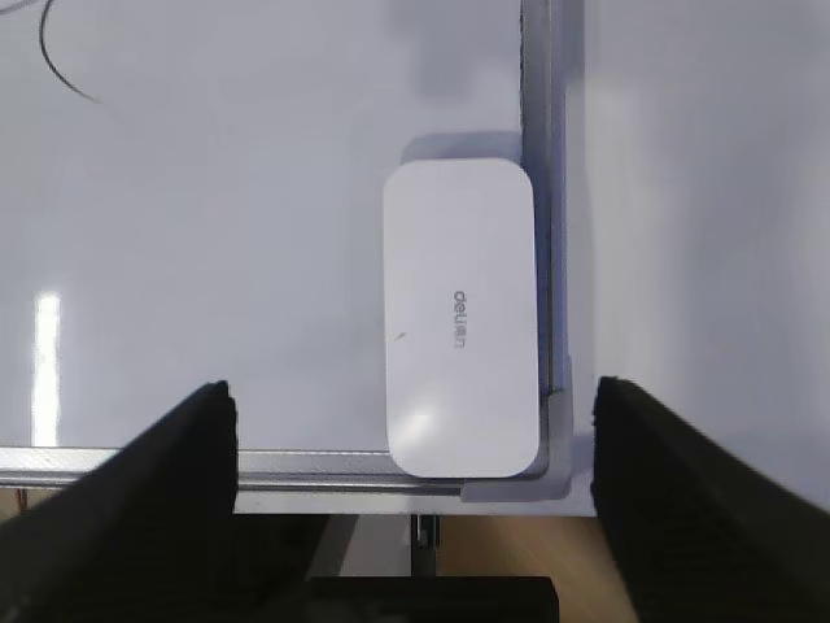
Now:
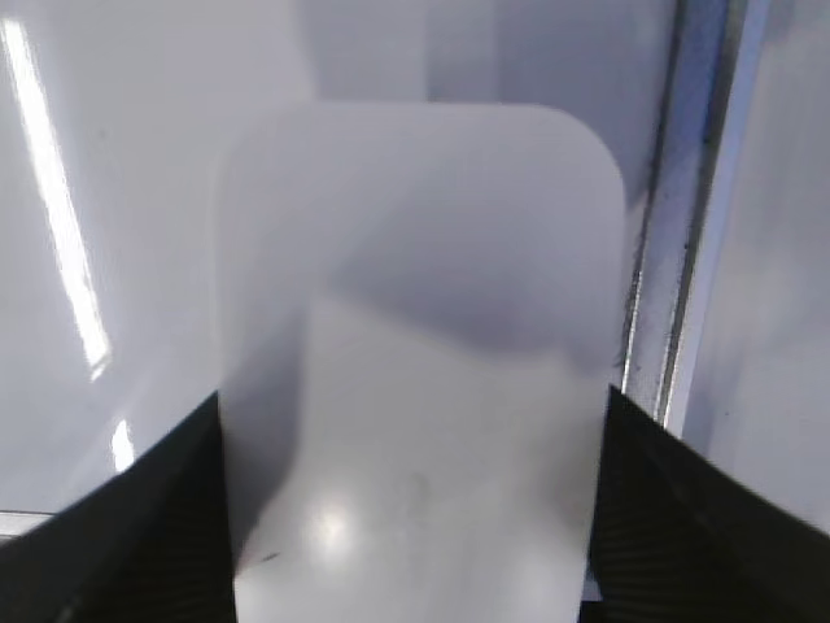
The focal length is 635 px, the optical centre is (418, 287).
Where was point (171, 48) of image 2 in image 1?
[251, 146]
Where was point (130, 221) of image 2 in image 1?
[208, 247]
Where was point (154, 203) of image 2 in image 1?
[226, 234]
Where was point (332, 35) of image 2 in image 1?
[340, 138]
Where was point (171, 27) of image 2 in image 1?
[253, 135]
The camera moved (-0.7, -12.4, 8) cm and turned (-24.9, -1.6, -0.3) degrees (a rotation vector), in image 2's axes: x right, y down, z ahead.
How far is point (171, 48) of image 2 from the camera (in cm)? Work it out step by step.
Same point in image 1: (251, 146)
Lens distortion: small
With the camera's turn undone = (251, 146) rotated by (24.9, 1.6, 0.3) degrees = (236, -197)
Shift in y = -197 − 48 = -245 px
Pixels from centre = -197 − 287 = -484 px
Depth = (focal length × move down − pixels from centre × move ahead) ÷ shift = (635 × (-12.4) − (-484) × 8) ÷ (-245) = (-7874 − (-3872)) ÷ (-245) = -4002 ÷ (-245) = 16.3 cm
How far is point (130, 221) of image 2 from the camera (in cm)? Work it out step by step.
Same point in image 1: (208, 247)
Lens distortion: small
With the camera's turn undone = (208, 247) rotated by (24.9, 1.6, 0.3) degrees = (202, -57)
Shift in y = -57 − 221 = -278 px
Pixels from centre = -57 − 287 = -344 px
Depth = (focal length × move down − pixels from centre × move ahead) ÷ shift = (635 × (-12.4) − (-344) × 8) ÷ (-278) = (-7874 − (-2752)) ÷ (-278) = -5122 ÷ (-278) = 18.4 cm
